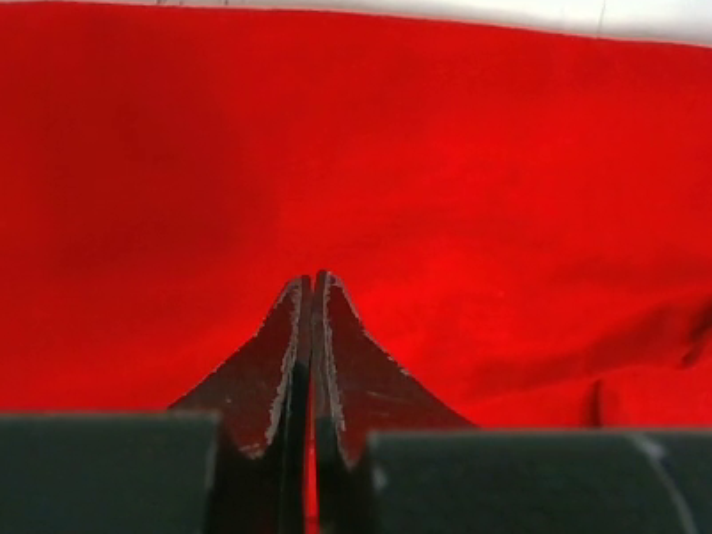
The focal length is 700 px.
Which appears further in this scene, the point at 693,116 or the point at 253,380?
the point at 693,116

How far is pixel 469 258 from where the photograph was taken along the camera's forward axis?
19.3 cm

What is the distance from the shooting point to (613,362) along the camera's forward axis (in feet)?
0.77

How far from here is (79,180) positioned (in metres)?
0.14

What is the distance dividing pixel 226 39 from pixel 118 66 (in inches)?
0.92

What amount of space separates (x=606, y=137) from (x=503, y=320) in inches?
2.37

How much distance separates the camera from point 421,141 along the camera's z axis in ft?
0.57

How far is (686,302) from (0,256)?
0.21m

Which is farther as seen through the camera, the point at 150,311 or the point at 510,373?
the point at 510,373

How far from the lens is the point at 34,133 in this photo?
134mm

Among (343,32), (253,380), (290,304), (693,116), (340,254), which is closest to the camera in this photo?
(253,380)

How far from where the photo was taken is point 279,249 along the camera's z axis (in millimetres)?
167

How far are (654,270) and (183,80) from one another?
0.16 meters

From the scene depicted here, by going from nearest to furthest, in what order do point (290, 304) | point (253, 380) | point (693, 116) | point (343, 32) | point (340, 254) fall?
1. point (253, 380)
2. point (290, 304)
3. point (343, 32)
4. point (340, 254)
5. point (693, 116)

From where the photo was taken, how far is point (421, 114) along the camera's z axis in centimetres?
17.0

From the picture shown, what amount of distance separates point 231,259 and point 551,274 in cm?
9.8

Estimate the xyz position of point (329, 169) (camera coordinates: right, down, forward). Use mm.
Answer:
(-6, -23, 164)

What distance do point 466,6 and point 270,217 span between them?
0.07 meters

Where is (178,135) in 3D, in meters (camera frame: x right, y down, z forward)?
(-0.038, -0.028, 0.146)

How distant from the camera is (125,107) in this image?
139 millimetres

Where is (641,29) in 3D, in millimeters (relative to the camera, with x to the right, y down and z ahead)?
(82, -68, 197)

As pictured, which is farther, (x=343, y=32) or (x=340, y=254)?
(x=340, y=254)

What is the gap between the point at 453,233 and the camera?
0.614ft
